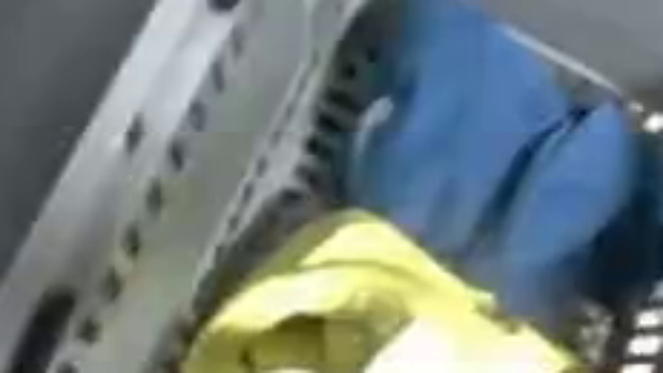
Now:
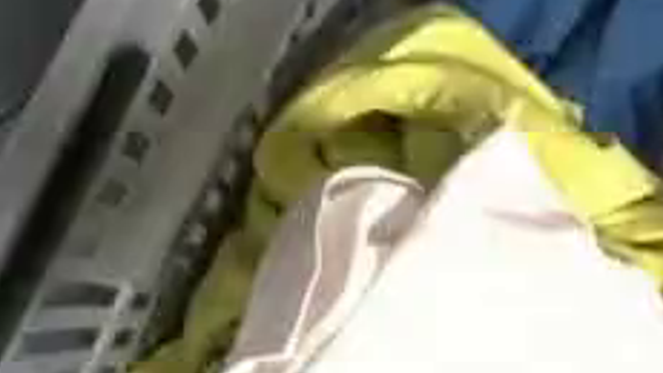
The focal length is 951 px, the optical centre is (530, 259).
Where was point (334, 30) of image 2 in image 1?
[256, 240]
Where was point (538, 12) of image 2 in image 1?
[445, 210]
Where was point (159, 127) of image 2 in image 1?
[87, 354]
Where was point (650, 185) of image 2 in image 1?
[561, 361]
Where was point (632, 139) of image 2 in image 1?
[542, 318]
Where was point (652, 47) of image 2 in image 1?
[555, 232]
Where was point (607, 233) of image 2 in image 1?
out of view
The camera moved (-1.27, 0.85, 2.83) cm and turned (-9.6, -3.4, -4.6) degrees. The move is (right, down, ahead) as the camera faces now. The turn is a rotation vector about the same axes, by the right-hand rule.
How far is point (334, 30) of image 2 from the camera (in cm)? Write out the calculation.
Same point in image 1: (256, 240)
Lens distortion: small
Corrected for the turn = (256, 240) rotated by (9.6, 3.4, 4.6) degrees = (320, 60)
Disparity in y = 60 − 30 = 30 px
Pixels from centre = 60 − 259 = -199 px
Depth = (focal length × move down − pixels from centre × move ahead) ÷ disparity = (951 × 0.85 − (-199) × 2.83) ÷ 30 = (808.35 − (-563.17)) ÷ 30 = 1371.52 ÷ 30 = 45.7 cm
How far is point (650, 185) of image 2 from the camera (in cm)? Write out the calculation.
Same point in image 1: (561, 361)
Lens distortion: small
Corrected for the turn = (561, 361) rotated by (9.6, 3.4, 4.6) degrees = (616, 206)
Disparity in x = 616 − 650 = -34 px
Pixels from centre = 616 − 530 = 86 px
Depth = (focal length × move right − pixels from centre × move ahead) ÷ disparity = (951 × (-1.27) − 86 × 2.83) ÷ (-34) = (-1207.77 − 243.38) ÷ (-34) = -1451.15 ÷ (-34) = 42.7 cm
